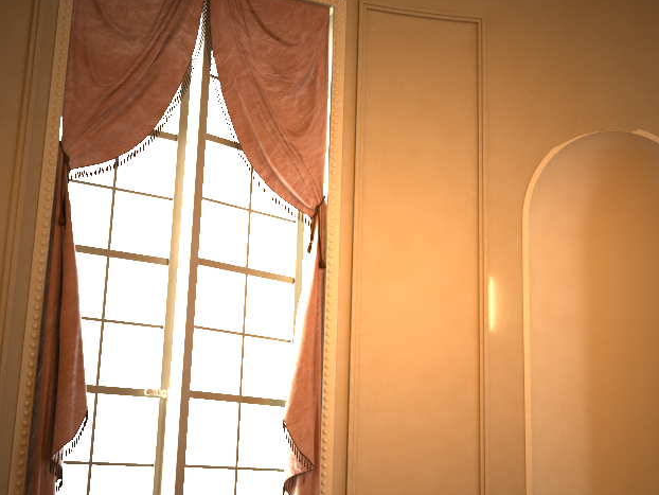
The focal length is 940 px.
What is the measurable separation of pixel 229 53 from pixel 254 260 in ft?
3.31

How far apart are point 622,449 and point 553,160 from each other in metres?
1.59

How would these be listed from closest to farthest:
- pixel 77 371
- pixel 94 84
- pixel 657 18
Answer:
pixel 77 371 < pixel 94 84 < pixel 657 18

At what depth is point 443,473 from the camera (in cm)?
445

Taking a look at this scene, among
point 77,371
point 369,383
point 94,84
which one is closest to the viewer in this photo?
point 77,371

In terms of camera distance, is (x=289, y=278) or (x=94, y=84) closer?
(x=94, y=84)

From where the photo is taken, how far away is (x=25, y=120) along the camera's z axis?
3.98m

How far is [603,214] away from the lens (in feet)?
17.1

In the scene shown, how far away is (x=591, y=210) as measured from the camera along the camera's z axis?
5.22 metres

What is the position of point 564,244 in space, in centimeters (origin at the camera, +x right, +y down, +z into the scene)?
(131, -2, 518)

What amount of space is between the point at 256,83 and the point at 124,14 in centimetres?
70

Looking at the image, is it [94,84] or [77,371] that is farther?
[94,84]

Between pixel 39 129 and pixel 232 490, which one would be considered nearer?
pixel 39 129

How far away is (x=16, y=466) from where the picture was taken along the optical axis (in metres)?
3.70

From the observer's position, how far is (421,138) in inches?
192

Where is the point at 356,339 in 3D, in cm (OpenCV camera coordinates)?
(13, 45, 452)

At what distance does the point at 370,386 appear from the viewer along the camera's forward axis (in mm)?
4493

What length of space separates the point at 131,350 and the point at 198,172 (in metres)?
0.89

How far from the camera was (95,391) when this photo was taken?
418 centimetres

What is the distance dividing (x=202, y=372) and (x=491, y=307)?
146 centimetres

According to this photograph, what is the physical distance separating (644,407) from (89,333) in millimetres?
2867

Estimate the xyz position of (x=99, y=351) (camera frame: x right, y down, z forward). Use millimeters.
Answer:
(-1022, 463, 4224)

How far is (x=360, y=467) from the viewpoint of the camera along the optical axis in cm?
438
